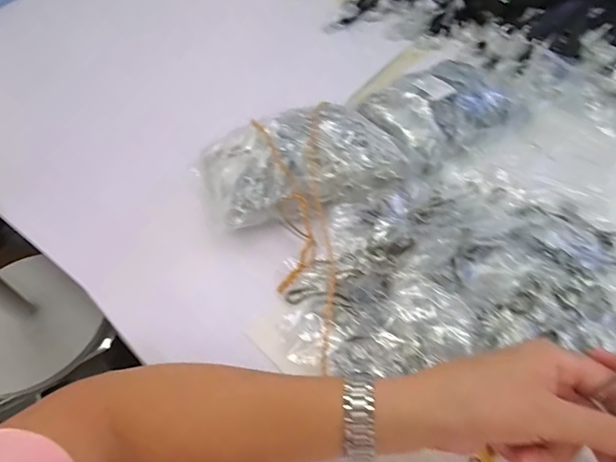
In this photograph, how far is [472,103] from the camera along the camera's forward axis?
57.7 cm

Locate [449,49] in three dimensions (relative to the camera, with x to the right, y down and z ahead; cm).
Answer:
(25.8, -33.2, 76.7)

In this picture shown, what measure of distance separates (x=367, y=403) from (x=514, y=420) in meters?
0.093

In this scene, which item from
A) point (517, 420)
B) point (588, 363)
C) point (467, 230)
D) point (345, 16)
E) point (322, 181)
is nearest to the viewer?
point (517, 420)

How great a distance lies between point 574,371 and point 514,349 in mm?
40

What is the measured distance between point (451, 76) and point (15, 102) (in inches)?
59.73

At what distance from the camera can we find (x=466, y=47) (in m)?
0.762

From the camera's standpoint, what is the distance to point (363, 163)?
0.511 meters

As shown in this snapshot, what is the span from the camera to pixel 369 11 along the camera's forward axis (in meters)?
0.854

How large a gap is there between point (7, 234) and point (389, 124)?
124.1cm

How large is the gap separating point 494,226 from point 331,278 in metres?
0.189

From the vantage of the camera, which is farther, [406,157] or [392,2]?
[392,2]

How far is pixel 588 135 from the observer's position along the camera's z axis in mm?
589

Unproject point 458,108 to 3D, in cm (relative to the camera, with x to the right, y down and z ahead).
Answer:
(20.3, -16.5, 56.3)

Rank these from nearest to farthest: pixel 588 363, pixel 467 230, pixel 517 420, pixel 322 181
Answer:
pixel 517 420 < pixel 588 363 < pixel 467 230 < pixel 322 181

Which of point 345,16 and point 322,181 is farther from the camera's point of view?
point 345,16

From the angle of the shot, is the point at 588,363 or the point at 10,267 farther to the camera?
the point at 10,267

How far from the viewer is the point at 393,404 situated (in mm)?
290

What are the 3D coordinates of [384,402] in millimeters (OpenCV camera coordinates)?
(53, 120, 292)

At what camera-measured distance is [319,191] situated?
508 millimetres

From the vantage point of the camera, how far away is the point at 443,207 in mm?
505

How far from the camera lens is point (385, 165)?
506 mm

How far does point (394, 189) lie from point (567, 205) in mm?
212
